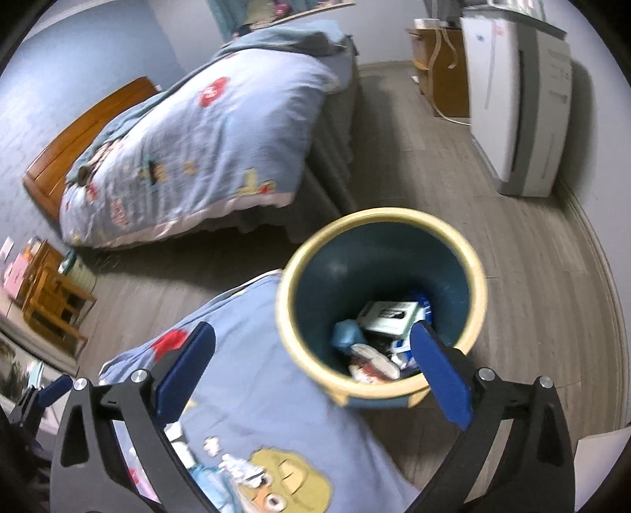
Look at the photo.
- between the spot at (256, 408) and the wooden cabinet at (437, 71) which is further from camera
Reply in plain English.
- The wooden cabinet at (437, 71) is the more distant one.
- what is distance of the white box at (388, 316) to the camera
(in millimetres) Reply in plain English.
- That's 432 millimeters.
